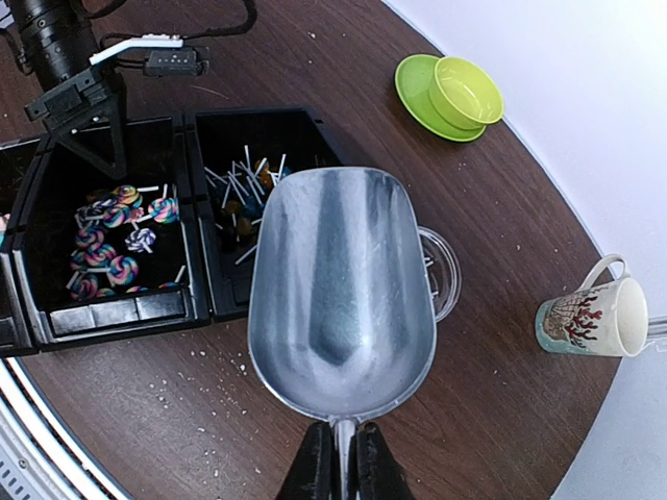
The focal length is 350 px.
- Give me the depth of point (347, 85). Report lengths in cm.
- 42.9 cm
- From point (143, 273), how far is point (611, 408) (cm)?
- 70.1 cm
- What's the range from the camera to point (258, 459) (cm)?
- 29.6 cm
- I need to know which is nearer the camera, point (271, 446) or point (450, 276).
- point (271, 446)
- I need the actual distance from point (271, 446) to point (490, 307), not the on-screen one. Report lengths in cm.
- 30.1 cm
- Compute the depth of point (490, 307) in camera coordinates. Report lengths in cm.
- 41.1 cm
- Kindly provide the distance between point (450, 276) and point (347, 85). Report lengths in cm.
- 27.4 cm
- Depth-wise, which is further back, point (143, 273) or point (611, 408)?
- point (611, 408)
